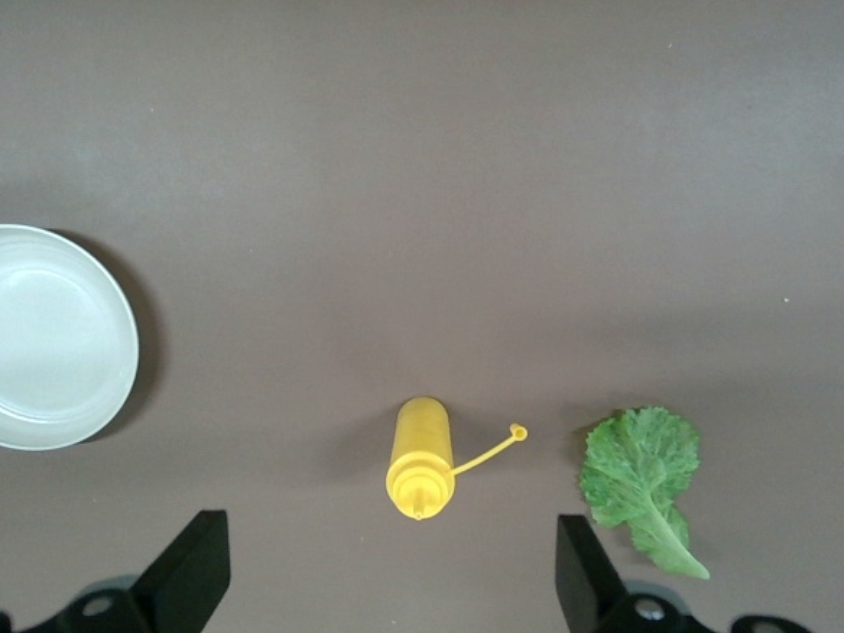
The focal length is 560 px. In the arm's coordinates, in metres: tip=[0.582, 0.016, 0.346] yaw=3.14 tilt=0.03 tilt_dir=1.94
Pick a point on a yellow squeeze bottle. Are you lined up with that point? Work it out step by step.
Yellow squeeze bottle: pixel (418, 457)
Where the gripper would land: (415, 336)
Offset right in the picture ~ 0.002 m
Offset up in the picture ~ -0.064 m
Picture right, in the arm's axes = (cos(yaw), sin(yaw)) = (cos(3.14), sin(3.14)) = (-1.000, 0.002)
Picture up, in the arm's axes = (-sin(yaw), cos(yaw)) = (-0.002, -1.000)
Move = offset right * picture right + offset up * picture up = 0.002 * (-1.000, 0.002) + (-0.064) * (-0.002, -1.000) = (-0.002, 0.064) m
Goal = tip + move = (0.582, 0.016) + (-0.002, 0.064) = (0.580, 0.080) m
Distance to move = sqrt((-0.002)**2 + 0.064**2) = 0.064 m
Lined up (within 0.02 m)? 0.064 >= 0.02, so no
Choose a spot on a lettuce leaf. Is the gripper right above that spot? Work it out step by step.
Lettuce leaf: pixel (642, 481)
Where the gripper would land: (415, 336)
Offset right in the picture ~ 0.206 m
Offset up in the picture ~ -0.137 m
Picture right, in the arm's axes = (cos(yaw), sin(yaw)) = (cos(3.14), sin(3.14)) = (-1.000, 0.002)
Picture up, in the arm's axes = (-sin(yaw), cos(yaw)) = (-0.002, -1.000)
Move = offset right * picture right + offset up * picture up = 0.206 * (-1.000, 0.002) + (-0.137) * (-0.002, -1.000) = (-0.206, 0.137) m
Goal = tip + move = (0.582, 0.016) + (-0.206, 0.137) = (0.376, 0.153) m
Distance to move = sqrt((-0.206)**2 + 0.137**2) = 0.247 m
Lined up (within 0.02 m)? 0.247 >= 0.02, so no
